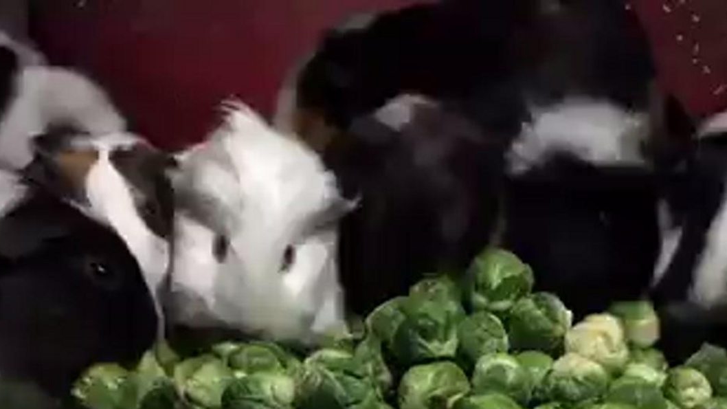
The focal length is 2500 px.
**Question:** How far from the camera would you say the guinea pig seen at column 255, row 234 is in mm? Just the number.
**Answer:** 1009

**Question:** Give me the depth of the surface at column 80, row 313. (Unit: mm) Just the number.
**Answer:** 999

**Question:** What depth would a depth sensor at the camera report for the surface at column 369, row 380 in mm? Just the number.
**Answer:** 978

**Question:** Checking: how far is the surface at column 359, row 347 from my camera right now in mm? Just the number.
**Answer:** 1008

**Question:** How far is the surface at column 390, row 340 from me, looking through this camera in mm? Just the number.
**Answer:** 1002

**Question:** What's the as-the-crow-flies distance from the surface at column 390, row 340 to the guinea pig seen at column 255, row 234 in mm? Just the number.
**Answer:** 70

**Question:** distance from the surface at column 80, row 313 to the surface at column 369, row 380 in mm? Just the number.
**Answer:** 120

